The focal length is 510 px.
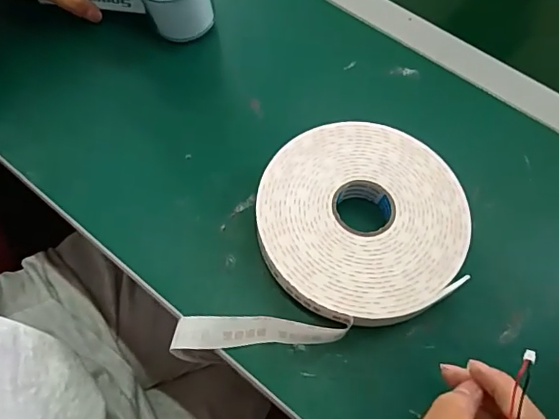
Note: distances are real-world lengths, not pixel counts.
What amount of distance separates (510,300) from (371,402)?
0.380 feet

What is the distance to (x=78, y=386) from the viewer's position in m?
0.36

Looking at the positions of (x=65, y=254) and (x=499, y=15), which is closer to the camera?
(x=65, y=254)

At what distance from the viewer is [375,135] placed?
0.37 meters

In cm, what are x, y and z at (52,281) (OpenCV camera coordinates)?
(-20.9, 6.6, 47.6)

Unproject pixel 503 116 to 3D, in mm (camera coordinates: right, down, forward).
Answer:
(185, -77, 408)

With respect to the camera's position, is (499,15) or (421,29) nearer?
(421,29)

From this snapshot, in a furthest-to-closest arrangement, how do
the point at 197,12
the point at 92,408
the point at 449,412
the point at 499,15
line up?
the point at 499,15
the point at 197,12
the point at 92,408
the point at 449,412

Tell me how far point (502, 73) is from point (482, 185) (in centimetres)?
12.4

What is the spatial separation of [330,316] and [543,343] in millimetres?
138

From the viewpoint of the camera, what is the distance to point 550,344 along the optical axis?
323mm

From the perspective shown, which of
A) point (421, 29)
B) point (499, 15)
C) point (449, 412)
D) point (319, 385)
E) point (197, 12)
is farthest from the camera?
point (499, 15)

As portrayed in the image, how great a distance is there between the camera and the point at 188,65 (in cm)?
43.5

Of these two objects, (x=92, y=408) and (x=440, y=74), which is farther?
(x=440, y=74)

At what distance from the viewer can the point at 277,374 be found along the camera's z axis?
31.1 cm

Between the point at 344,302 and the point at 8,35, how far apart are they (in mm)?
331

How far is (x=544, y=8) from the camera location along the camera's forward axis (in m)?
1.16

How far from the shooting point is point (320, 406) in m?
0.30

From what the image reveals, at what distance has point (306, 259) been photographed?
323 mm

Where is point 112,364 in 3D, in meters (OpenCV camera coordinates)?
(-0.142, 0.131, 0.443)

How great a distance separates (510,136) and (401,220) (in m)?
0.14

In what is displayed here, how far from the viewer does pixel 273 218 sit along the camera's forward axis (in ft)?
1.10
